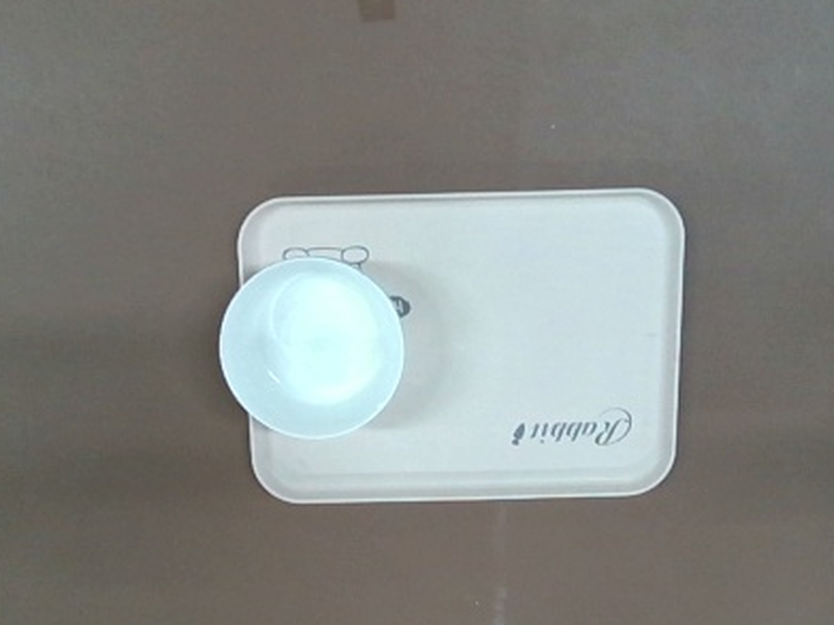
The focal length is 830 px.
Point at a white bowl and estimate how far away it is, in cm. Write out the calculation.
Location: (310, 342)
Edge pixels: (220, 348), (402, 348)
Apparent size = 402 - 220 = 182 px
Real size: about 11.9 cm
Depth = focal length * real size / apparent size = 830 * 11.9 / 182 = 54.3 cm
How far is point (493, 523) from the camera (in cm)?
61.7
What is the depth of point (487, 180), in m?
0.566
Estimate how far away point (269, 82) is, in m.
0.554
